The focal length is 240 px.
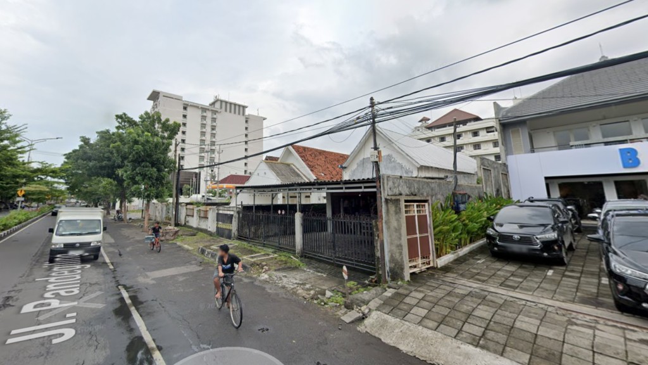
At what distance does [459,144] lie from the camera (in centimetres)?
4431

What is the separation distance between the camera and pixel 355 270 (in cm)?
748

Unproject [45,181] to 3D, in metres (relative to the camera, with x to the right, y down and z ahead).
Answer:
(-19.52, -0.07, 16.70)

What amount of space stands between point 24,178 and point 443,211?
2344cm

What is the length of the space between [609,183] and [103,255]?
2688 cm

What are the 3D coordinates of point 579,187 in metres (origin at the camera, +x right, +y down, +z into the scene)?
(16.15, 0.30, 15.05)

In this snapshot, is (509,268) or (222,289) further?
(509,268)

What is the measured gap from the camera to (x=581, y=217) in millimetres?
14914

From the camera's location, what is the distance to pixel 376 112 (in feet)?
23.8

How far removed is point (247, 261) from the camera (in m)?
8.76

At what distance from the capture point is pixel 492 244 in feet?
24.9

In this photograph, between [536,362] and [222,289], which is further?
[222,289]

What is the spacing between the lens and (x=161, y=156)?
18234 mm

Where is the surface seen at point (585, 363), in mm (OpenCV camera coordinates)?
(3339, 2311, 3051)

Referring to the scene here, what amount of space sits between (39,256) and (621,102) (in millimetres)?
28728

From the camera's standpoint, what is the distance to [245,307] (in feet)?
17.3

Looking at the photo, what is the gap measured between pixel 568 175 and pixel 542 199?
6.10 metres

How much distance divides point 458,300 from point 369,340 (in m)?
2.25

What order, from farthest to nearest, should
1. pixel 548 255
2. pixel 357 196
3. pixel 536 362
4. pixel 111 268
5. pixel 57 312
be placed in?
pixel 357 196 > pixel 111 268 > pixel 548 255 > pixel 57 312 > pixel 536 362

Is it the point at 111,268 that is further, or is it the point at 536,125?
the point at 536,125

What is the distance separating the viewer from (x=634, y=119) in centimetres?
1389

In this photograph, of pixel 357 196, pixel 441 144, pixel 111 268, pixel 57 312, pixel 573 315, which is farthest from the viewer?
pixel 441 144

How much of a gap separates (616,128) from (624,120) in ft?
1.67
